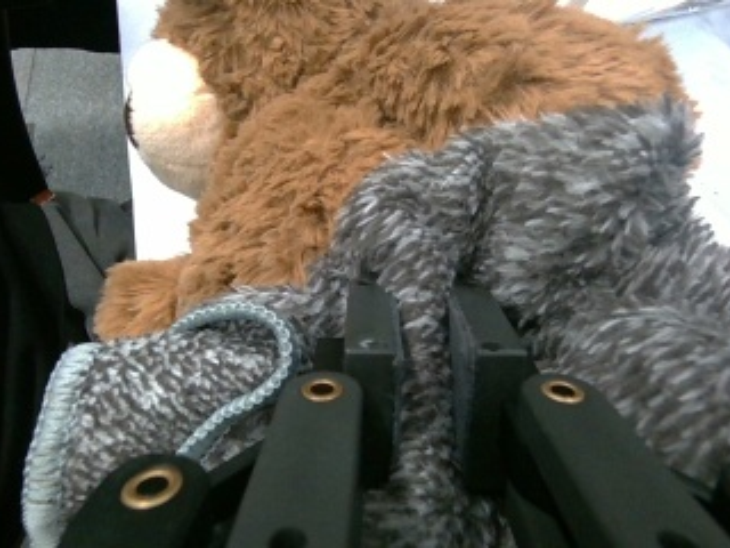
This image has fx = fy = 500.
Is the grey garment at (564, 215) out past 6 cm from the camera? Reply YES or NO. YES
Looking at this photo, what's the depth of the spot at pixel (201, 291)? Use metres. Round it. ~0.13 m
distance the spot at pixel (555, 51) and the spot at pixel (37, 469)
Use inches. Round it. ~6 in
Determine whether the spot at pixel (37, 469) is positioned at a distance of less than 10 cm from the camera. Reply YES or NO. YES
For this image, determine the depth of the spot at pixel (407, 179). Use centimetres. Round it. ~10 cm
